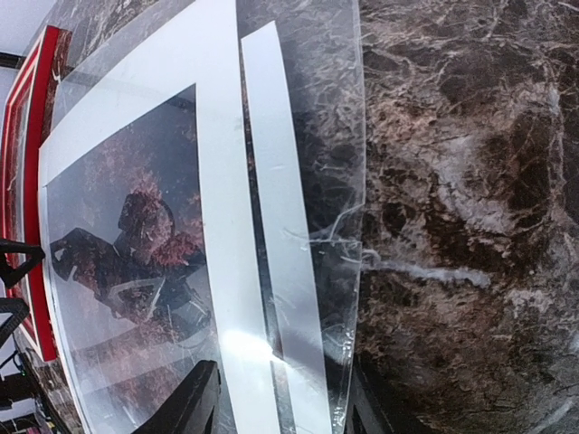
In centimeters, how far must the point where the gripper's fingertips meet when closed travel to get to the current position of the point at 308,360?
1.5

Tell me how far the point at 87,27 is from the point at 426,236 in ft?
1.08

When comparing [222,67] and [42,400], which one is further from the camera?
[42,400]

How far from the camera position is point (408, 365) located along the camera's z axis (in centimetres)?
8.6

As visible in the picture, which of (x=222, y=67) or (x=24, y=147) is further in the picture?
(x=24, y=147)

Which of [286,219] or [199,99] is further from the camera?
[199,99]

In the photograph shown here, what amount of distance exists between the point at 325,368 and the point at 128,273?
126mm

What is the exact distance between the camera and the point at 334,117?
9.8 cm

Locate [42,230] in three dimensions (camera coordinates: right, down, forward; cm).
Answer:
(-26.6, 1.4, 27.5)

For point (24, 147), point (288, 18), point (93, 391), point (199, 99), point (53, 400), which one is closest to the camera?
point (288, 18)

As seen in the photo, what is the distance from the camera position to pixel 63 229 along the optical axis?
23.2 centimetres

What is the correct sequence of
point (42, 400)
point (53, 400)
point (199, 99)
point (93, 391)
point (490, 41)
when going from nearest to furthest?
point (490, 41) < point (199, 99) < point (93, 391) < point (53, 400) < point (42, 400)

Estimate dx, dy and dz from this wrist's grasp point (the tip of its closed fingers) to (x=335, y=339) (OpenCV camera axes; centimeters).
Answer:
(1.8, -1.0, 0.6)

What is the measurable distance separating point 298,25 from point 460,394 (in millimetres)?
142

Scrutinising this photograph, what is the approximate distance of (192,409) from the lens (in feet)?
0.21

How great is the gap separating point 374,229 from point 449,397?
0.06 m

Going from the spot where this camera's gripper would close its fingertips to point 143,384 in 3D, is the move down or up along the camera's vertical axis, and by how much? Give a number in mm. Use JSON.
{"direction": "down", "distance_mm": 58}

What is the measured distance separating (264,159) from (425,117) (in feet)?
0.19

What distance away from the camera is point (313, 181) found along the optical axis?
0.10 m

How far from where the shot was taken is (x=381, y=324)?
92 millimetres

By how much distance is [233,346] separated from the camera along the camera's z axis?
124 mm

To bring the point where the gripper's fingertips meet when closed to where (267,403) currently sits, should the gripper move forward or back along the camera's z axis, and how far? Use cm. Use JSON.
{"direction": "forward", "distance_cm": 2.2}

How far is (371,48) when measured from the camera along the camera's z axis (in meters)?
0.09

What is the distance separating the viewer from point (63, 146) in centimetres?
23.2

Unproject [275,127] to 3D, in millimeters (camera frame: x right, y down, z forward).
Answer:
(-2, -33, 110)

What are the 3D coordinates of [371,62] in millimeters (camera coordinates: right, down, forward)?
(30, -51, 90)

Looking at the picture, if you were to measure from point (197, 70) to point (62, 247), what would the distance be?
0.706 feet
